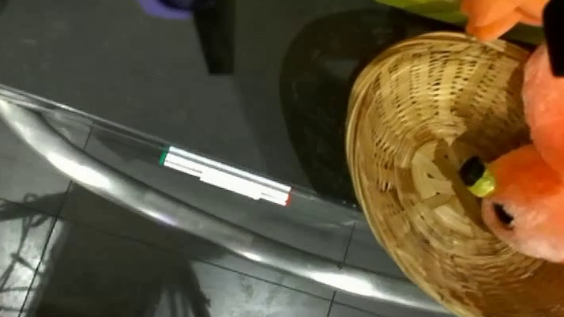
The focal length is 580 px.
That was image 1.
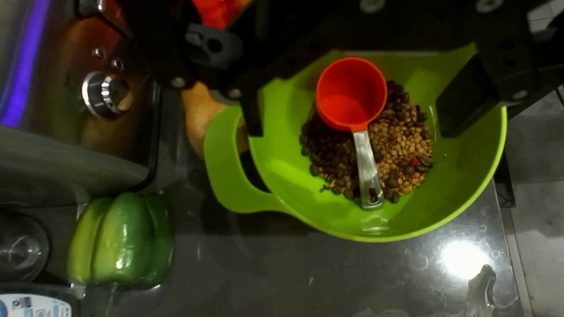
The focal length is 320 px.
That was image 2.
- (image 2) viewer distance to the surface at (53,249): 36.2 centimetres
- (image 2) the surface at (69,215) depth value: 37.2 centimetres
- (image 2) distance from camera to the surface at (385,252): 33.2 centimetres
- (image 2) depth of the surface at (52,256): 36.1 centimetres
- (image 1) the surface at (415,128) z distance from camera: 50.0 centimetres
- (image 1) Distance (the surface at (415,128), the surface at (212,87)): 17.7 centimetres
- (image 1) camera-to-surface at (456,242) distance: 50.9 centimetres
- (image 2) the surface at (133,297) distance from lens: 35.1 centimetres
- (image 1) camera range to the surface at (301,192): 49.9 centimetres
